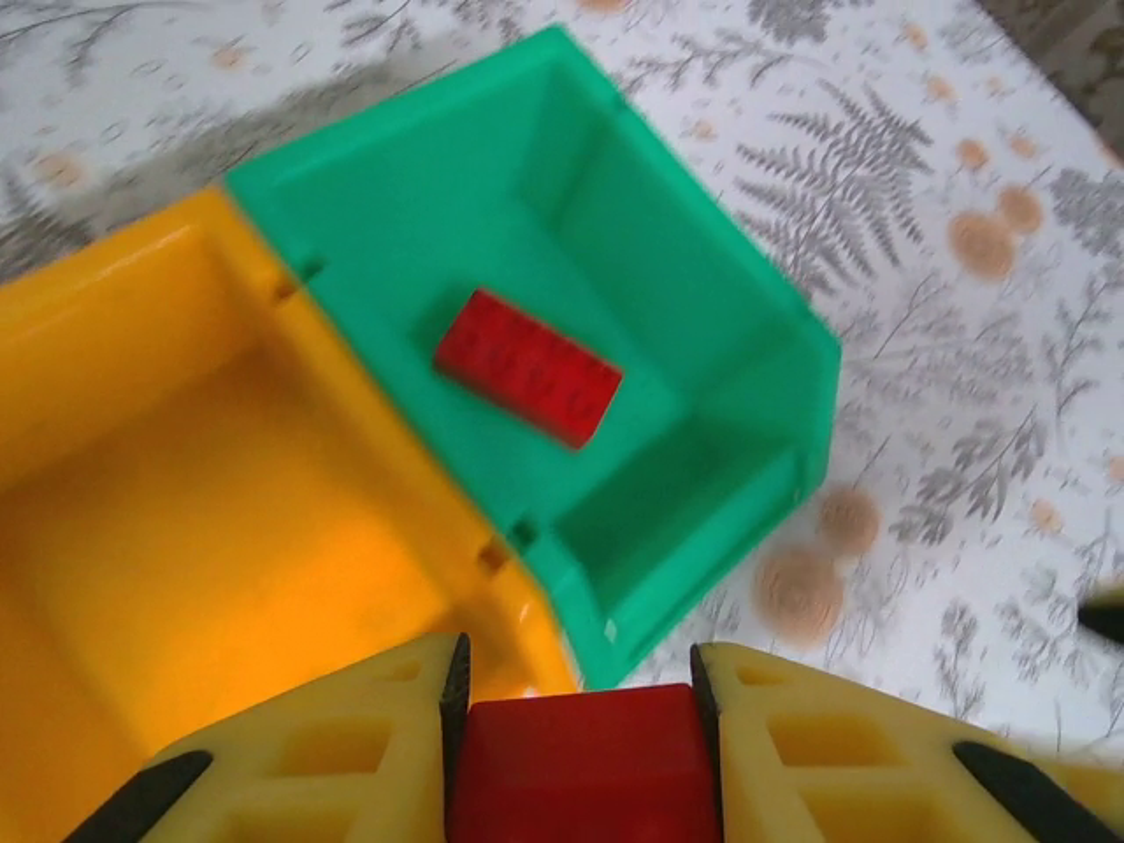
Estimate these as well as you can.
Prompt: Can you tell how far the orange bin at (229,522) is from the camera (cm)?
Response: Around 22.7 centimeters.

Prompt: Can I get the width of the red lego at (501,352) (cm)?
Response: Around 3.3 centimeters.

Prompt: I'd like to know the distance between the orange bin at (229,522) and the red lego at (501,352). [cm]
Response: Around 10.8 centimeters.

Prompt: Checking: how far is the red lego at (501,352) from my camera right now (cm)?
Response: Around 24.6 centimeters.

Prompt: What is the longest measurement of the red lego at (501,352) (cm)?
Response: Around 6.3 centimeters.

